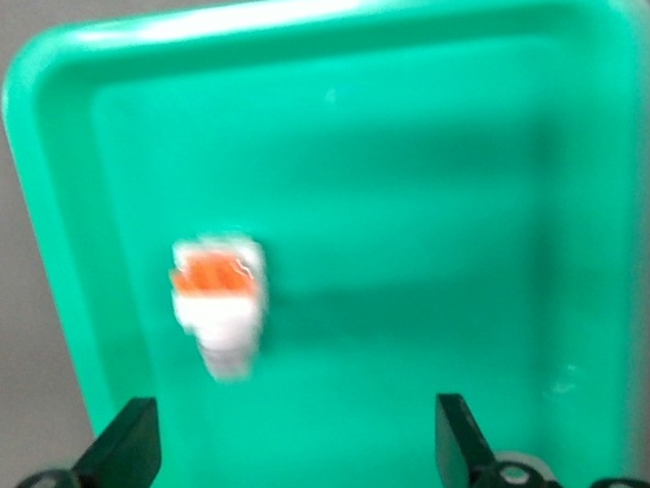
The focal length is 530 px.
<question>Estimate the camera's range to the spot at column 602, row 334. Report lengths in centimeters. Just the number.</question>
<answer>24.2</answer>
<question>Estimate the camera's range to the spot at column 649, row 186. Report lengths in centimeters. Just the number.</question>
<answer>24.5</answer>
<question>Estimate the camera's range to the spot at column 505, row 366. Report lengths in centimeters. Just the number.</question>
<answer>27.7</answer>
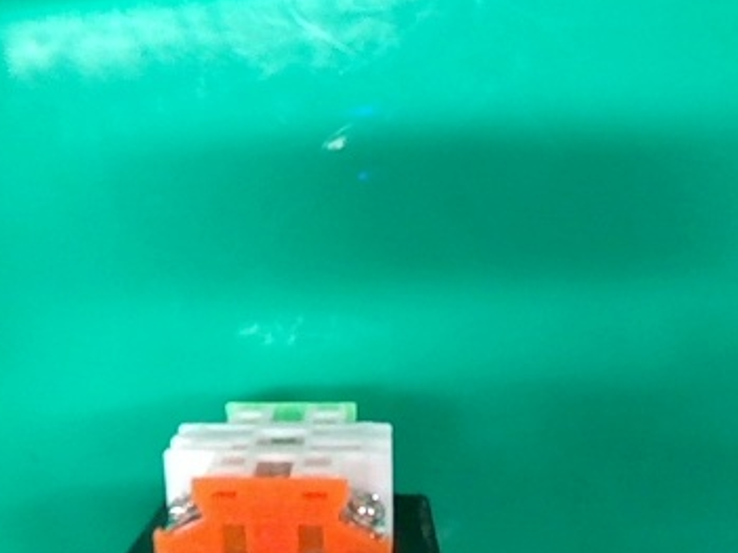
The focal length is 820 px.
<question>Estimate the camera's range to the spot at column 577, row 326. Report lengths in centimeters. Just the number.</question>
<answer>16.3</answer>
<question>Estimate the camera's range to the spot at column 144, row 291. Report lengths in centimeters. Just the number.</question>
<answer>16.4</answer>
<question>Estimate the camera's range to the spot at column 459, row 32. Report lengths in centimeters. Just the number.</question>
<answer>15.0</answer>
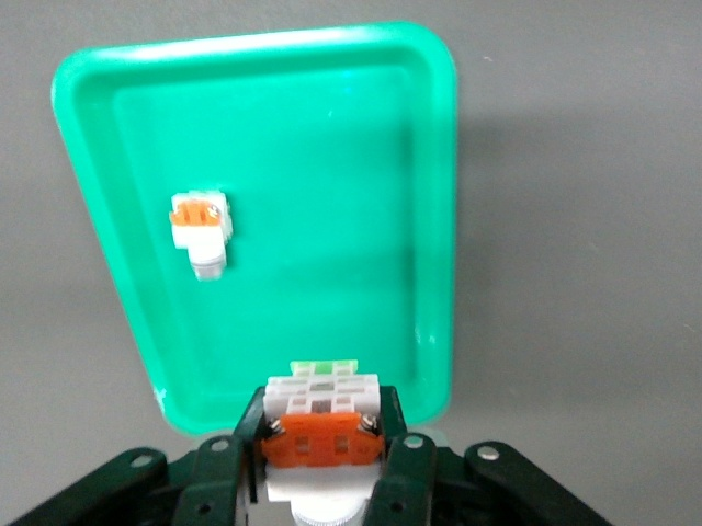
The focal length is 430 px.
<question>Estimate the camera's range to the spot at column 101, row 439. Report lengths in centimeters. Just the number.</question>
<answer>44.6</answer>
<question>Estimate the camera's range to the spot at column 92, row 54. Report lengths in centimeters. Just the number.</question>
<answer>26.9</answer>
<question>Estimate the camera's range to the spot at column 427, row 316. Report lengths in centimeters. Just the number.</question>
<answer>35.8</answer>
